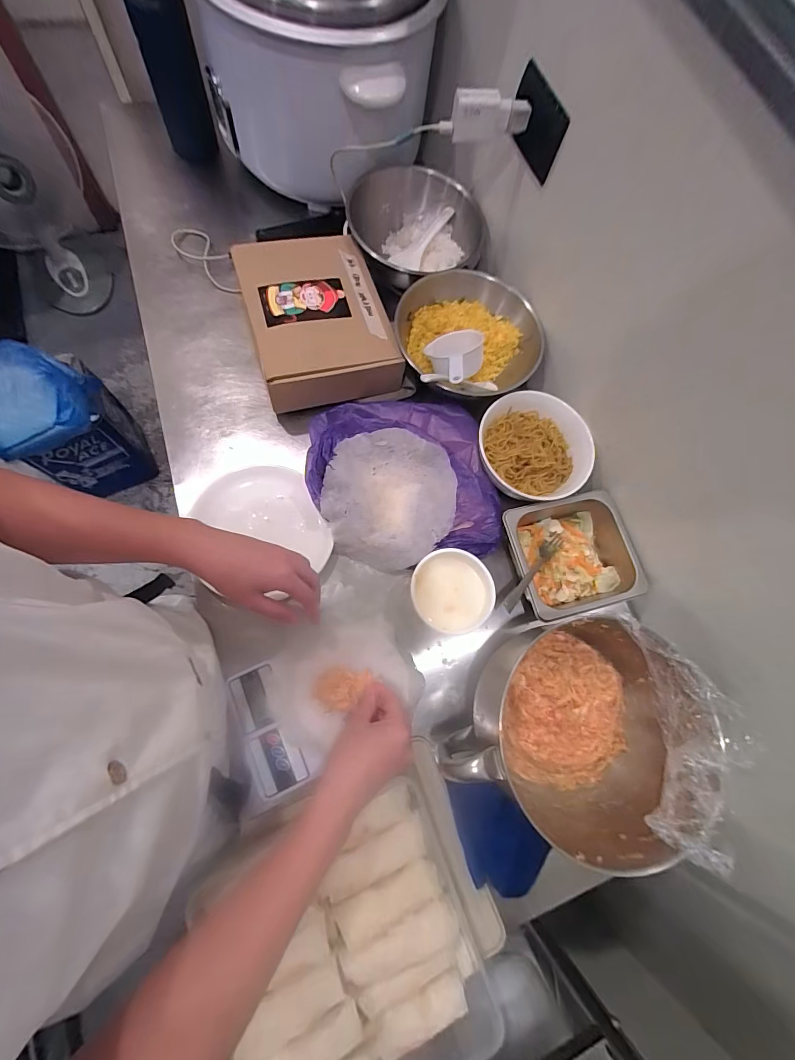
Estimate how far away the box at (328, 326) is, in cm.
62.4
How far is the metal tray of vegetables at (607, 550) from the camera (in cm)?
58.3
